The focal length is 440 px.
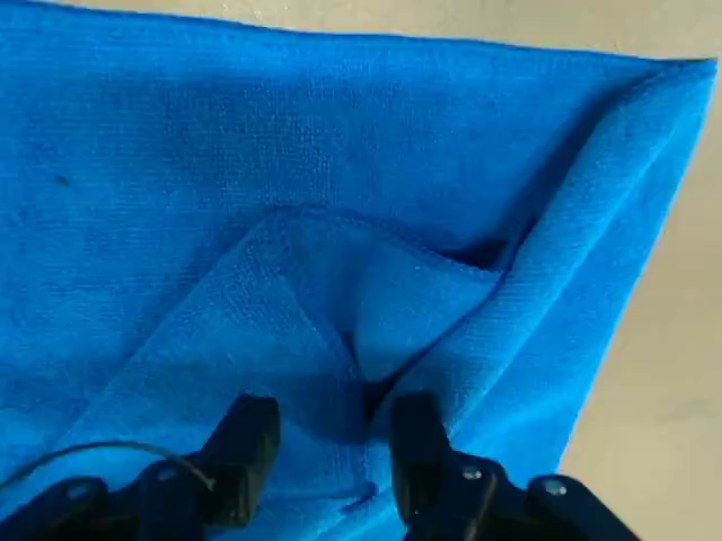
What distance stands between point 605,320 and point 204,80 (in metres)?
0.18

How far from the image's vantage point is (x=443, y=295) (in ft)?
0.52

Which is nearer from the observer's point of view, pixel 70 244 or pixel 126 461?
pixel 70 244

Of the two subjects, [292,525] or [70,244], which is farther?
[292,525]

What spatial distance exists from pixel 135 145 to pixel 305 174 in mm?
54

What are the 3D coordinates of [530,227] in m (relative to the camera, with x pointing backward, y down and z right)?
(-0.167, -0.019, 0.064)

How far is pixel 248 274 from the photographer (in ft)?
0.51

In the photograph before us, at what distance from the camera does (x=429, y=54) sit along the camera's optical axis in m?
0.14

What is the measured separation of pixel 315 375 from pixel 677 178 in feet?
0.51

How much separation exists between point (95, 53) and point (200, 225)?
0.189 ft

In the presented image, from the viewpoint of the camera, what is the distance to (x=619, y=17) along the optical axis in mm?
151

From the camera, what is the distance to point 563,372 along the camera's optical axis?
0.652ft

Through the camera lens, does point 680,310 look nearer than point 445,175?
No

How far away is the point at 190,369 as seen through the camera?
167 mm

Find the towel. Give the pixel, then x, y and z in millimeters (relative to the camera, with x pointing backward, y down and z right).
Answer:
[339,169], at (-150, -36, -9)

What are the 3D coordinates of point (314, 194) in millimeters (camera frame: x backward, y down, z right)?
(-153, -28, -18)

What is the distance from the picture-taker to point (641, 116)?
14.1 centimetres

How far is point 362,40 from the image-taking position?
13.8cm
